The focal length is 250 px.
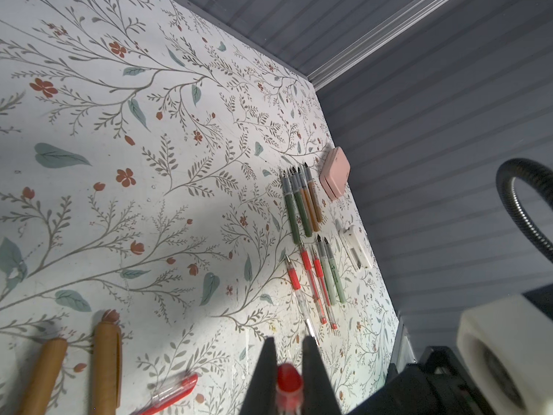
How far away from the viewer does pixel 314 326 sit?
37.7 cm

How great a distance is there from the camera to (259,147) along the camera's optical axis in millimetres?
410

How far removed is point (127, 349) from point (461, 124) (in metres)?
0.765

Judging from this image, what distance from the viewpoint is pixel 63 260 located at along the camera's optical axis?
176 mm

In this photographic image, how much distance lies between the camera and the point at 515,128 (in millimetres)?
547

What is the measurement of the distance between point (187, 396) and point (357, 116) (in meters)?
0.729

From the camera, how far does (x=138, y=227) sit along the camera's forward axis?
222mm

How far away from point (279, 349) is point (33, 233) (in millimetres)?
260

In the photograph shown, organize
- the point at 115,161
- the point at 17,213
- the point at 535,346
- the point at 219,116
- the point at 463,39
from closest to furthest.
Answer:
the point at 535,346, the point at 17,213, the point at 115,161, the point at 219,116, the point at 463,39

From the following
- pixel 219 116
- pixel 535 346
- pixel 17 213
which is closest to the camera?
pixel 535 346

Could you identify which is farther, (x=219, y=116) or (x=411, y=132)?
(x=411, y=132)

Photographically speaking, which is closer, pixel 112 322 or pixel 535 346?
pixel 535 346

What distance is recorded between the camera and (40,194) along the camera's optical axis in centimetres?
17.8

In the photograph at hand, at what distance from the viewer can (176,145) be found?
280 millimetres

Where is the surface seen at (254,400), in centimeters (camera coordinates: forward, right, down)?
(6.5, -0.6, 4.8)

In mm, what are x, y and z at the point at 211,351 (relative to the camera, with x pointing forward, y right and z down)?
(239, -61, 128)

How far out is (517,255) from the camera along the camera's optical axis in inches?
22.76

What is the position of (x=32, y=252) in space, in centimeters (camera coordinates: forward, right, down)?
(16.6, -15.6, 2.7)

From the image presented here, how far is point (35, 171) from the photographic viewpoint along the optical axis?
17.9 centimetres

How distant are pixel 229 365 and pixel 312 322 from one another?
16.8cm

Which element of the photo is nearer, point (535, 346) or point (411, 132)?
point (535, 346)

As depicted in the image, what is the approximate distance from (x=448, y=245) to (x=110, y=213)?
757 millimetres

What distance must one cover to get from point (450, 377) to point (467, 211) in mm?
644
